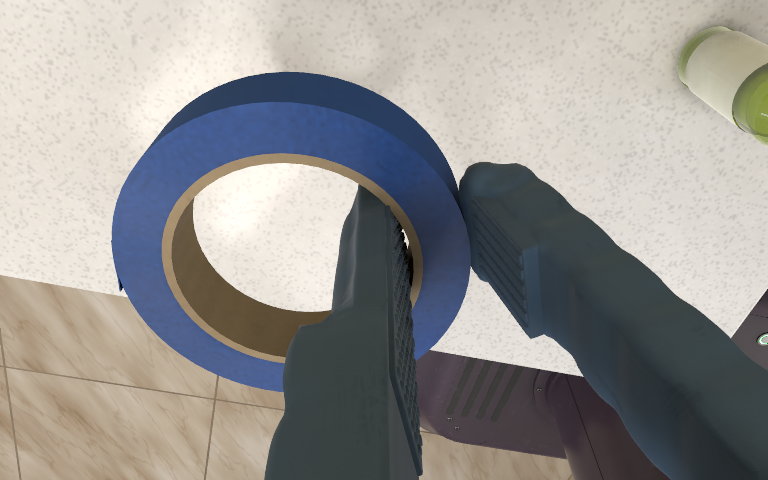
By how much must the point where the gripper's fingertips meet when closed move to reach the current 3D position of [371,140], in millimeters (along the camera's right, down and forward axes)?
(-9, -19, -39)

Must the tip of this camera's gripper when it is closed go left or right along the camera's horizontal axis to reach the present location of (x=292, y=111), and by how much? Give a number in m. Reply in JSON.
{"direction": "left", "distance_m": 0.030}

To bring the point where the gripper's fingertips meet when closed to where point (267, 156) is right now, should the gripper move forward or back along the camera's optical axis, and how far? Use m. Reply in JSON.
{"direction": "back", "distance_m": 0.036}

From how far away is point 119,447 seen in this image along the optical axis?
118.5cm

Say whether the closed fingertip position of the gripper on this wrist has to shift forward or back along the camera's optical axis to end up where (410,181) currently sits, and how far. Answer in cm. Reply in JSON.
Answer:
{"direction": "back", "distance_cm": 3.2}

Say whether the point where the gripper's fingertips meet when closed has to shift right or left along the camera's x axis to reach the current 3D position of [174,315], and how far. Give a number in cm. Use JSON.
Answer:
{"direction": "left", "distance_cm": 7.6}

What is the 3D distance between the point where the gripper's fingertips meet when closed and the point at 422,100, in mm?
142

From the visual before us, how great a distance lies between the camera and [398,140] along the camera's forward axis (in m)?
0.17

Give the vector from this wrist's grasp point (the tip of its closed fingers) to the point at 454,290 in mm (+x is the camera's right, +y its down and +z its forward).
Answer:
(17, 25, -10)

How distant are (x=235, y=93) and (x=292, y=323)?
0.304 feet

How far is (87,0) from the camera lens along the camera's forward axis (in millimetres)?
298

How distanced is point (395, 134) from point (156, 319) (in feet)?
0.34

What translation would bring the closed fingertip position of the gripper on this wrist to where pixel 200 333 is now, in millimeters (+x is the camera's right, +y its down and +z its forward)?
(-68, 40, 1)

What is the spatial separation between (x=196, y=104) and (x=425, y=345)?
10.8 cm

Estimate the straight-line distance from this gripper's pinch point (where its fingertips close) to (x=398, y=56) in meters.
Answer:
0.14

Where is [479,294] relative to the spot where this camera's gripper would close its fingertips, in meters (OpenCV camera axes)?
(0.058, 0.045, 0.198)

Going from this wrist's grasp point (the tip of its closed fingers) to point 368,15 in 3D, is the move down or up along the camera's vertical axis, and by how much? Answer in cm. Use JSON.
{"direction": "up", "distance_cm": 10.5}

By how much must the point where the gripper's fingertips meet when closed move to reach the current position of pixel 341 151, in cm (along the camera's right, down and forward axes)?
(-1.7, -1.6, -3.7)

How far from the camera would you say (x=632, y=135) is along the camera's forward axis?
1.115ft

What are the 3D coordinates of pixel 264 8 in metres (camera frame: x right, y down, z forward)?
(-0.060, -0.116, 0.301)
